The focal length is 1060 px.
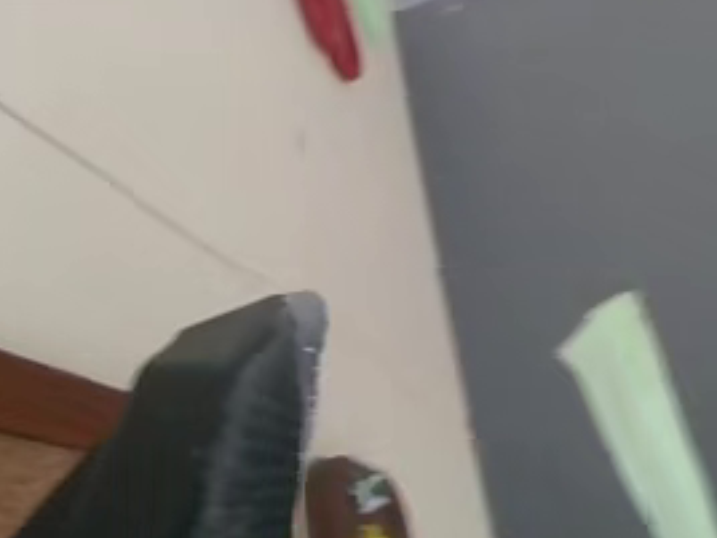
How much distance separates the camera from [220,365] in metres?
0.08

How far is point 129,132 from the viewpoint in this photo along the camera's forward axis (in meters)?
0.35

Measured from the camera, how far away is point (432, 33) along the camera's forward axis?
2.787ft

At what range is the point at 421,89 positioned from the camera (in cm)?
84.1

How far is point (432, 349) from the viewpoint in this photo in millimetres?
675

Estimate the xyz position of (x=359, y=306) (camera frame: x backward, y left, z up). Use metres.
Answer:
(-0.552, -0.002, -0.019)

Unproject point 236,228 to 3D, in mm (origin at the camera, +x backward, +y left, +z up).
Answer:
(-419, 46, 16)

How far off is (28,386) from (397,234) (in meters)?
0.45

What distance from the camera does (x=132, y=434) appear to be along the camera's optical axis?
0.08m

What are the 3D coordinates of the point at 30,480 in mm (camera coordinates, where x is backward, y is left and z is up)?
(-236, 69, -45)

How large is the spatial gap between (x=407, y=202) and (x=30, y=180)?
0.47 metres

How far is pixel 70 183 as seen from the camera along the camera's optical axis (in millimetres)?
310

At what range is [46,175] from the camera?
0.980 feet

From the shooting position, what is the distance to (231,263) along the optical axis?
1.327 feet
